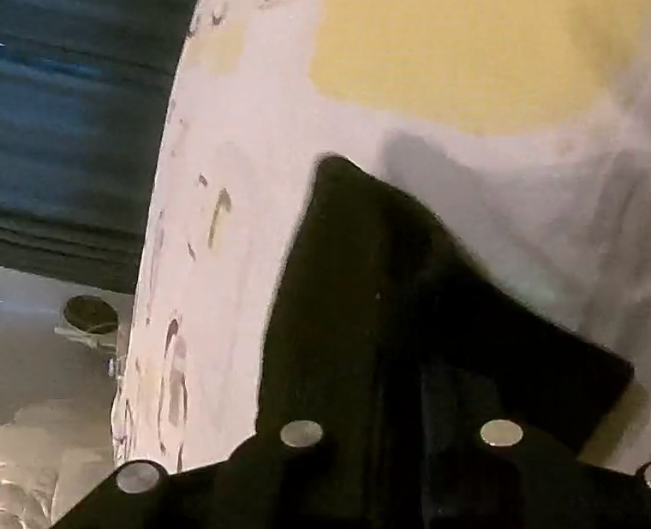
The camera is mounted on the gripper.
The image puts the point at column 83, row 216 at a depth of 3.03 metres.
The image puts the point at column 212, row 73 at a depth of 0.77 metres.
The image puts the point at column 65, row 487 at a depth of 1.63 metres.
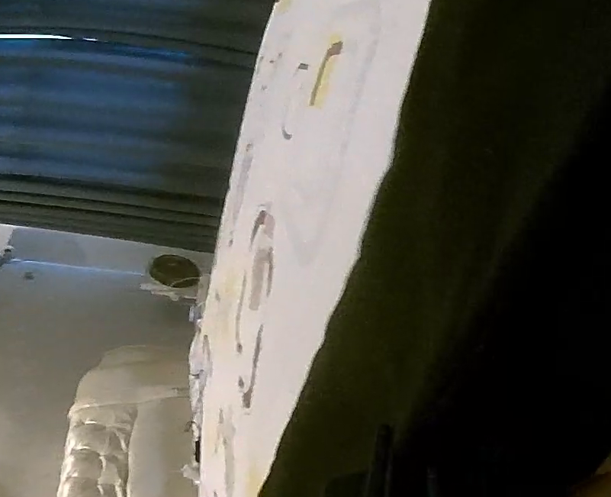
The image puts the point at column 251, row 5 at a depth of 2.75 metres.
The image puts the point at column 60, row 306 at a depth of 2.81 metres.
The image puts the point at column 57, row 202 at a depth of 3.05 metres.
